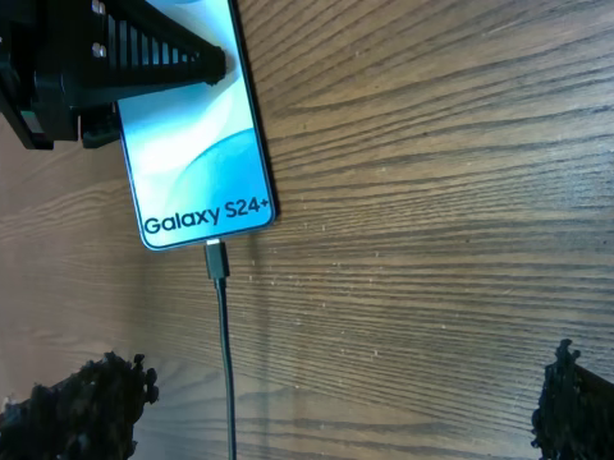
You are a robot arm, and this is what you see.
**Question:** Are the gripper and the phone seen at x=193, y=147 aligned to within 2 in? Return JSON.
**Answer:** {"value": false}

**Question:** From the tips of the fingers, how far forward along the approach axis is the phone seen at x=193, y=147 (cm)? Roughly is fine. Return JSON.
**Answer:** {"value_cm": 17}

